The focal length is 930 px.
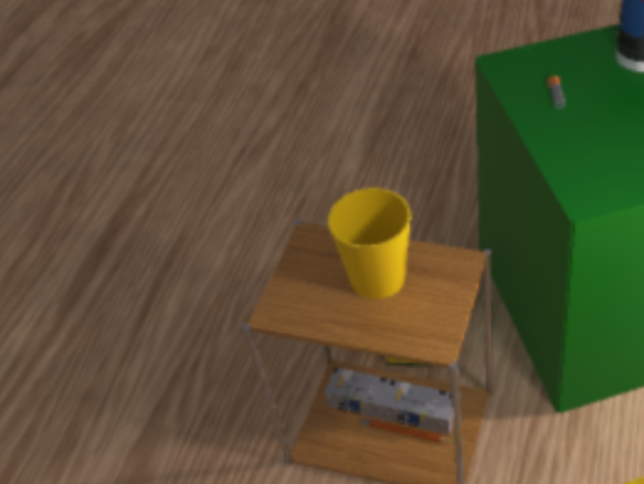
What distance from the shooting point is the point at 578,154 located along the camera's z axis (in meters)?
1.088

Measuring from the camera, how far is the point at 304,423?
4.420 ft

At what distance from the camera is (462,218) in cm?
158.3

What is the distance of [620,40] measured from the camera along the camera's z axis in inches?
46.15

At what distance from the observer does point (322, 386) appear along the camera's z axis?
1.385 metres

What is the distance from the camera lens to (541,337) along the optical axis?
1.273m

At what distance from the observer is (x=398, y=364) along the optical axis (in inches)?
54.88
